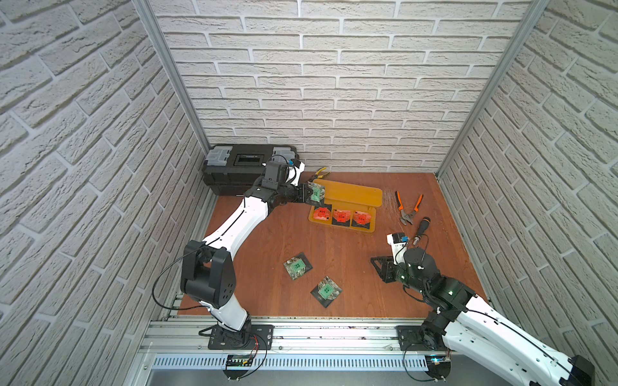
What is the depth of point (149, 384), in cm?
69.0
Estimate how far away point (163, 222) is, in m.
0.829
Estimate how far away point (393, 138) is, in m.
1.109
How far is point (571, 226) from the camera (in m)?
0.615
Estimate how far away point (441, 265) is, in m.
0.921
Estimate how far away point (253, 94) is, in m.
0.942
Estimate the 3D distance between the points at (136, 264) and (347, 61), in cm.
96.6
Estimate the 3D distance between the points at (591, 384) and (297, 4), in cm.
112.0
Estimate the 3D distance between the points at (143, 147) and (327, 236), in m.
0.722
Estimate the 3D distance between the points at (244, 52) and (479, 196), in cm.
107.1
